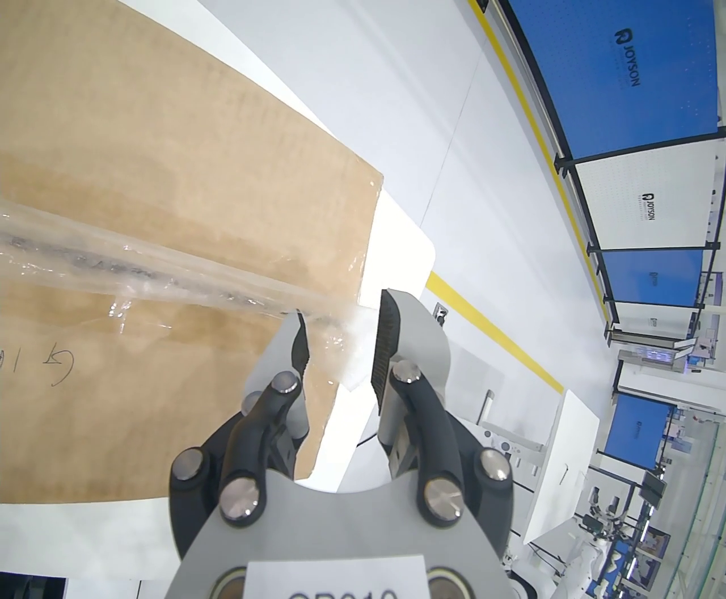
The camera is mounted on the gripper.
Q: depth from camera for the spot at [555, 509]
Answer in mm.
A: About 997 mm.
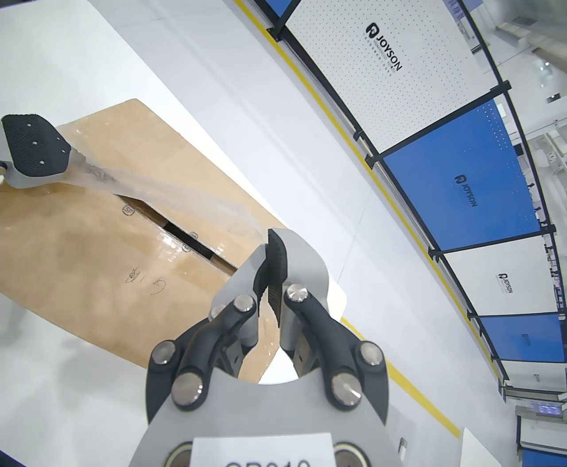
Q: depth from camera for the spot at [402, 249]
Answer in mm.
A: About 2191 mm.
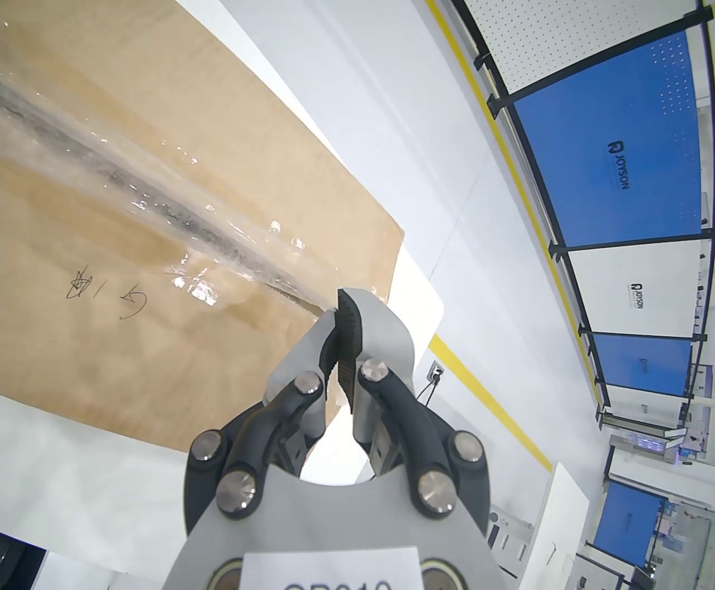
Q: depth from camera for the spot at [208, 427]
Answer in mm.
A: About 172 mm.
